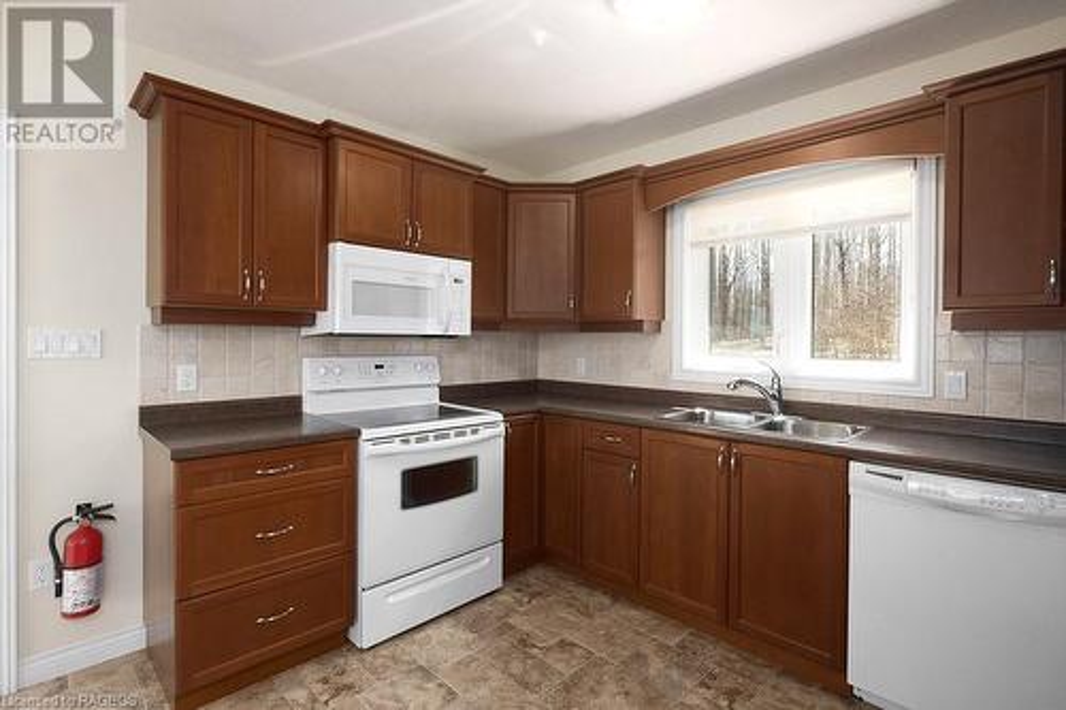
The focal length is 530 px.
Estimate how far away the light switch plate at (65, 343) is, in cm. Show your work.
Edge pixels: (27, 343), (102, 343)
Physical size ~ 29.5 cm
Size in pixels = 102 - 27 = 75 px
Depth = focal length * physical size / size in pixels = 530 * 29.5 / 75 = 208.5 cm
